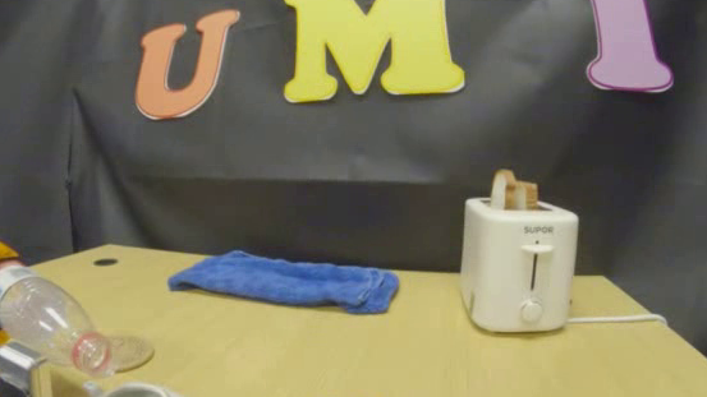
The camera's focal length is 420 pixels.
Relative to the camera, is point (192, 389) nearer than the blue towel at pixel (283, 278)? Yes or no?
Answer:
Yes.
